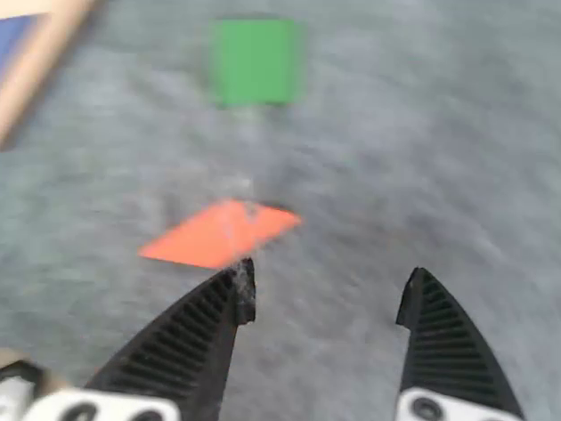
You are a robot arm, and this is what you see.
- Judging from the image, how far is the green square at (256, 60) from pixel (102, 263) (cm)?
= 11.9
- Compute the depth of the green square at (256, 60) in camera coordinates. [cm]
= 18.0
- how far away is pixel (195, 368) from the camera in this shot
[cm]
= 8.7
